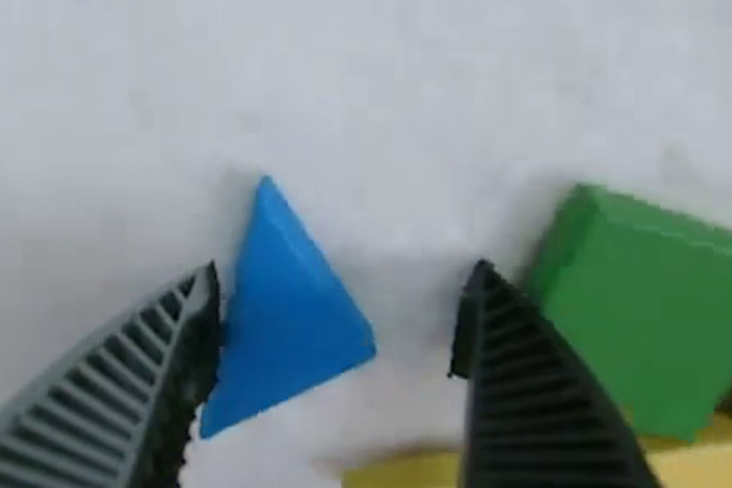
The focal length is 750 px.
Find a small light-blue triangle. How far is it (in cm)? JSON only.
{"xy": [286, 318], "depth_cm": 11.3}
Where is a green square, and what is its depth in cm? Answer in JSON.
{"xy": [661, 312], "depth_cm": 10.8}
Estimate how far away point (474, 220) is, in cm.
11.7
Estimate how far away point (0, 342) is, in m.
0.129
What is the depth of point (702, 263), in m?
0.105
